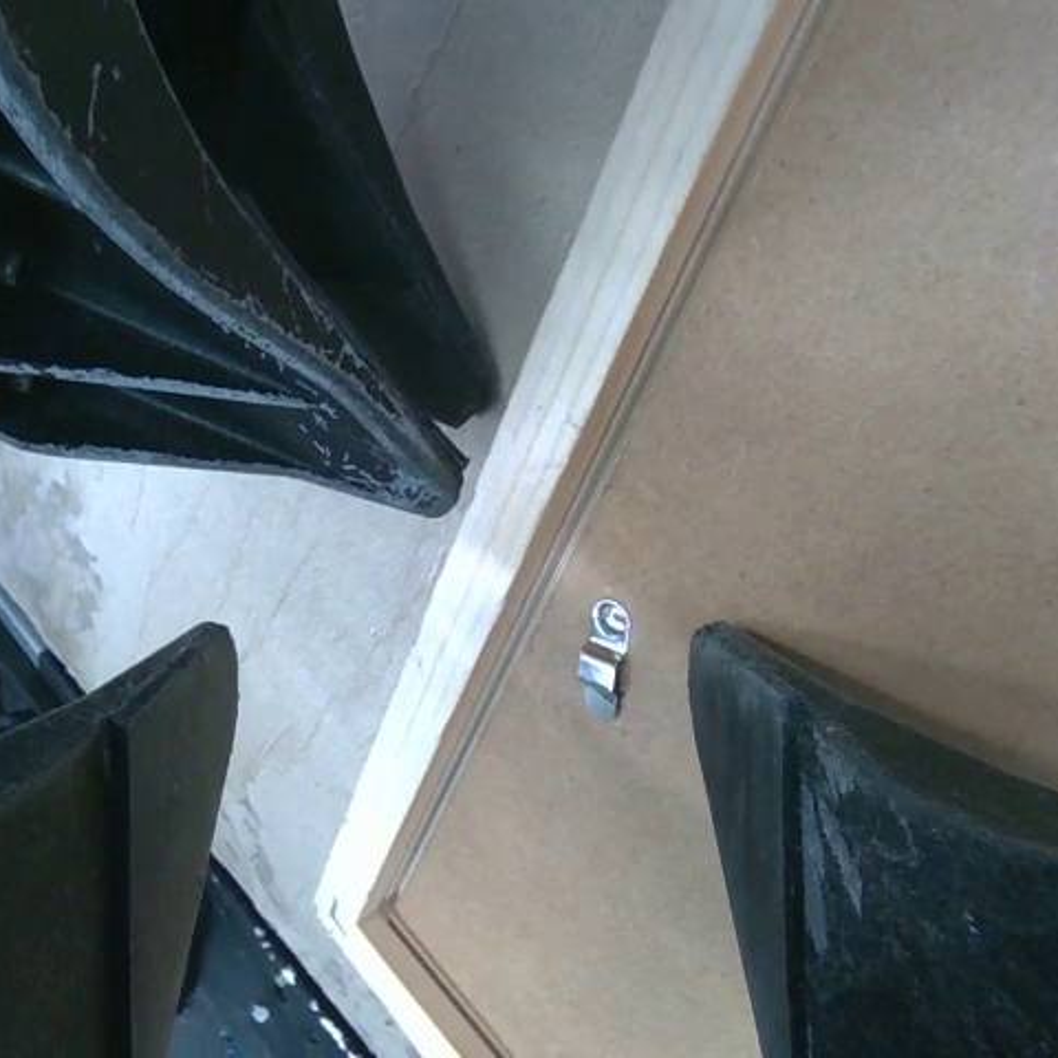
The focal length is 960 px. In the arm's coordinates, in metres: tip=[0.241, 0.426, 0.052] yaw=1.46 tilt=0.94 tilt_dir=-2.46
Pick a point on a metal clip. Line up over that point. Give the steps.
Metal clip: pixel (602, 655)
Going straight down, the gripper lands at: (586, 595)
Error right in the picture ≈ 0.005 m
Error up in the picture ≈ -0.010 m
Picture right, in the arm's axes = (cos(yaw), sin(yaw)) = (cos(1.46), sin(1.46)) = (0.111, 0.994)
Picture up, in the arm's axes = (-sin(yaw), cos(yaw)) = (-0.994, 0.111)
Move = error right · picture right + error up · picture up = 0.005 · (0.111, 0.994) + (-0.010) · (-0.994, 0.111) = (0.010, 0.004) m
Goal = tip + move = (0.241, 0.426) + (0.010, 0.004) = (0.251, 0.430) m
Distance to move = √(0.010² + 0.004²) = 0.011 m
Lined up to begin with (within 0.02 m)? 0.011 < 0.02, so yes
